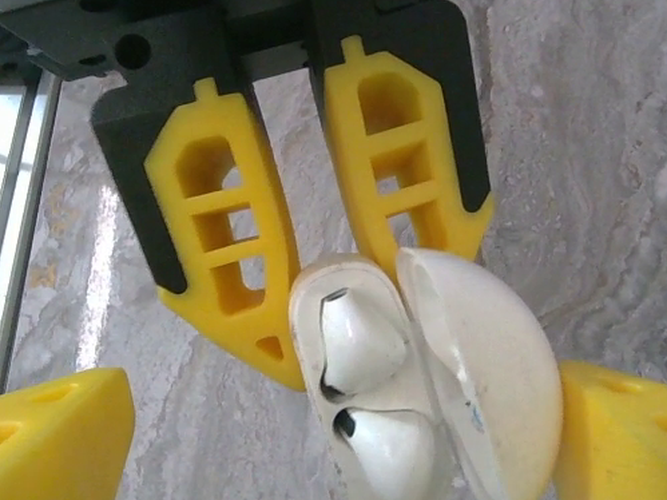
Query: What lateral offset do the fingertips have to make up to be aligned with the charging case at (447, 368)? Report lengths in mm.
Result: 18 mm to the right
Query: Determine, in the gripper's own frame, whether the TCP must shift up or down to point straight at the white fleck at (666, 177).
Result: down
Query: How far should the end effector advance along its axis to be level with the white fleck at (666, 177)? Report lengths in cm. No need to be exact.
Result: 28 cm
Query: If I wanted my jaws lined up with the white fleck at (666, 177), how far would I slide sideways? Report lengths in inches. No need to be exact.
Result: 10 in to the right
